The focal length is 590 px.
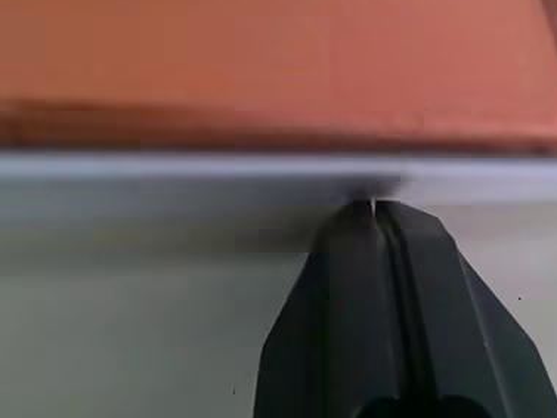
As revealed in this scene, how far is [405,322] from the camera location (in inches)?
2.55

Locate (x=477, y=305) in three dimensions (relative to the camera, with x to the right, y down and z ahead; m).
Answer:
(0.023, 0.011, 0.067)

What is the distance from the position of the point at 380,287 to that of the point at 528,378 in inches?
0.73

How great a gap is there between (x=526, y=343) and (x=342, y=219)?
27 millimetres

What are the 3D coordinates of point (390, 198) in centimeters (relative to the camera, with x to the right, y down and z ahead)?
(1.8, -0.2, 9.4)

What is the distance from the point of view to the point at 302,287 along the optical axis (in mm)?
72

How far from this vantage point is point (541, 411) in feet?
0.19

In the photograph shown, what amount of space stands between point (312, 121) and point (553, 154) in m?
0.05

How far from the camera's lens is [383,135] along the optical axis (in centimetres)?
8.5

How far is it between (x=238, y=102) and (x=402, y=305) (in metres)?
0.03

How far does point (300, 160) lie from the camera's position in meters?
0.08

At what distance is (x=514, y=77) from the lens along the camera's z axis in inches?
3.94

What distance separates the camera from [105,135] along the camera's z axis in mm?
72

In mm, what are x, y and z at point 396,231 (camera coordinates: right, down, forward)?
(15, 3, 75)

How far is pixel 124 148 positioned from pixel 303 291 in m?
0.03

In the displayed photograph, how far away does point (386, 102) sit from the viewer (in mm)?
87

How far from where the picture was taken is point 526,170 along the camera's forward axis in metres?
0.10
